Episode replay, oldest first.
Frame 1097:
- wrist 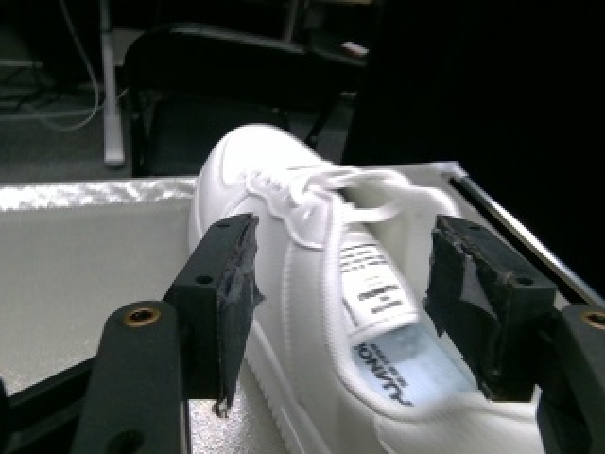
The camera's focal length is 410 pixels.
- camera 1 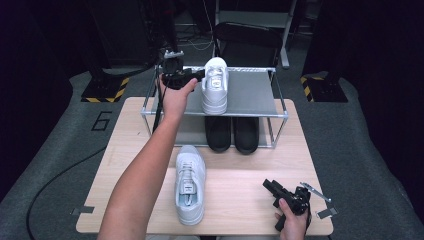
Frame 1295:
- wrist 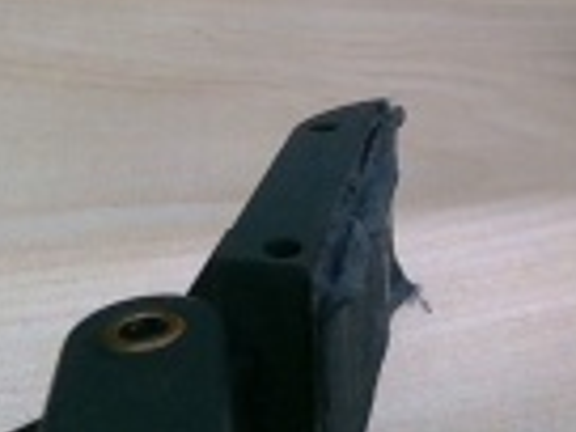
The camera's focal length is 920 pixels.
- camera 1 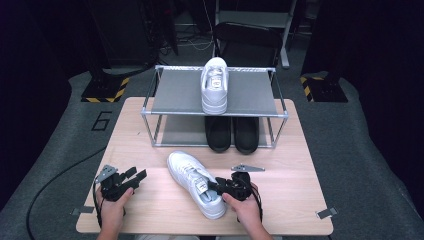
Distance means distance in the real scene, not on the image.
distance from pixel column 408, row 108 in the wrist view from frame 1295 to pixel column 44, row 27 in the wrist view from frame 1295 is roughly seven centimetres
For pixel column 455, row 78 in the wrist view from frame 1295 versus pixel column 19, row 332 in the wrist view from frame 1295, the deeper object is pixel column 455, row 78 in the wrist view from frame 1295.
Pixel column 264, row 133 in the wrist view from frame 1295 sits eighteen centimetres from the camera.
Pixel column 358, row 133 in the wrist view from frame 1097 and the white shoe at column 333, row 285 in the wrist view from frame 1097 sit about one hundred forty-two centimetres from each other.
